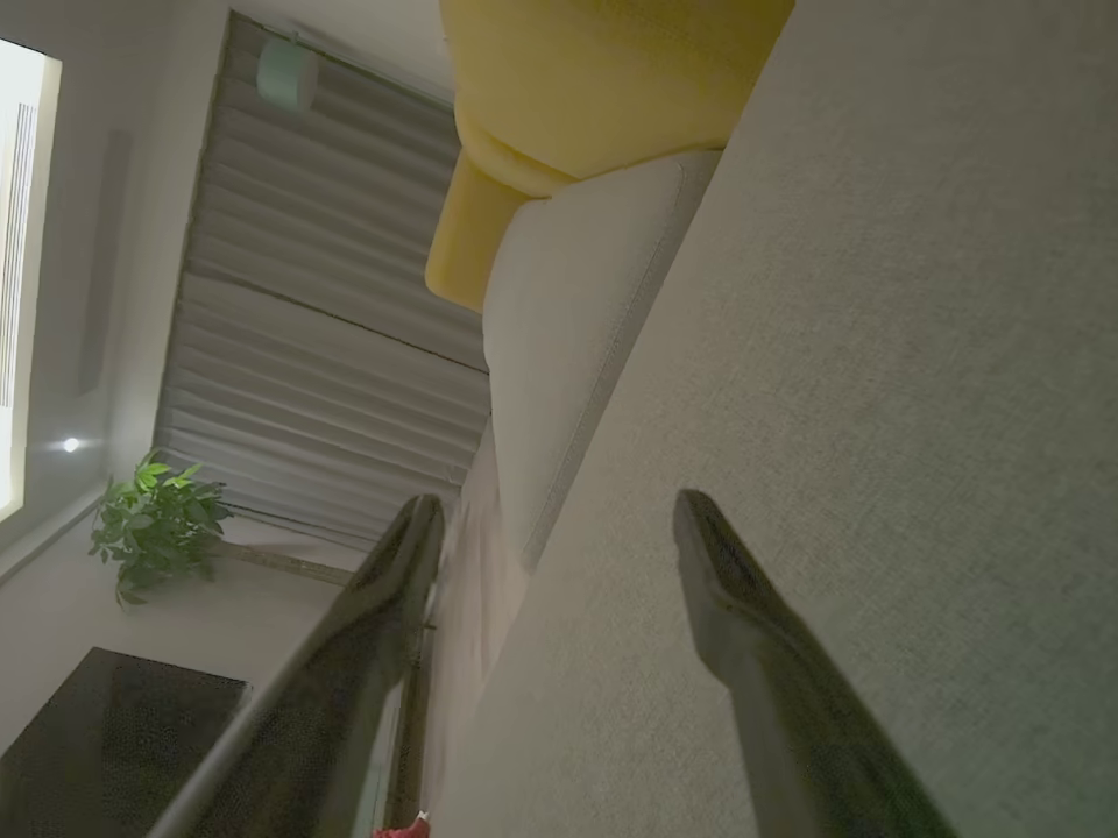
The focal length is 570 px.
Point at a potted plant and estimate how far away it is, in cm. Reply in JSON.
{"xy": [158, 531], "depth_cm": 321.8}
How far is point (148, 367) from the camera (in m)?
3.719
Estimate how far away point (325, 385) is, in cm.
389.9
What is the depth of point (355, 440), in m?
4.068
